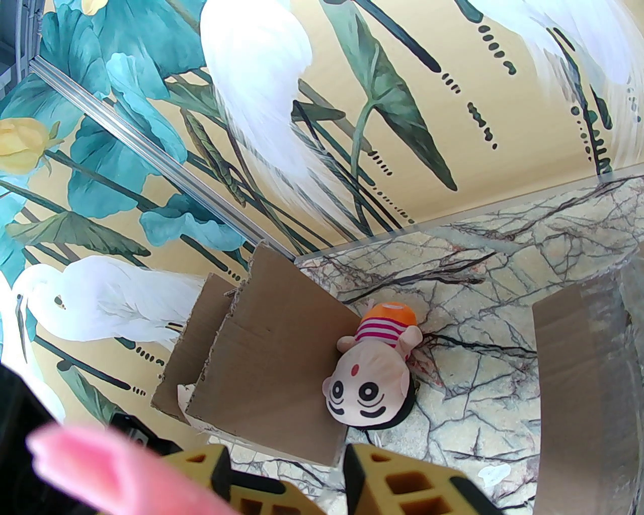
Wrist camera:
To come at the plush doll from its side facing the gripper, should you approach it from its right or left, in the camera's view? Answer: left
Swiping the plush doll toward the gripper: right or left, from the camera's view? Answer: left
